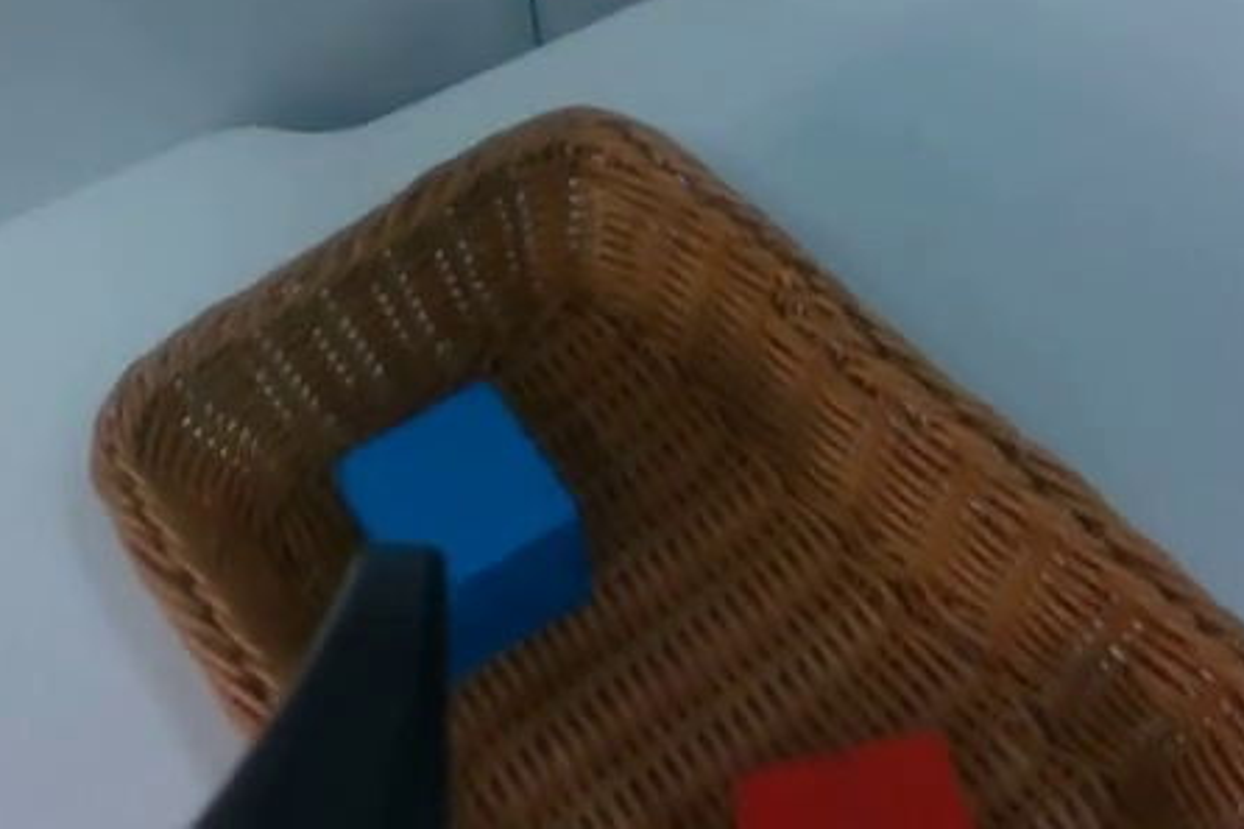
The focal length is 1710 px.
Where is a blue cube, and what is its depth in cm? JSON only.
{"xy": [458, 481], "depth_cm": 45.2}
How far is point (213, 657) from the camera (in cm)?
43.1
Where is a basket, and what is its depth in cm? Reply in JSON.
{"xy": [843, 562], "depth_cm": 47.5}
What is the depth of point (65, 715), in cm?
49.5
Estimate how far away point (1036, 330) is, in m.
0.53
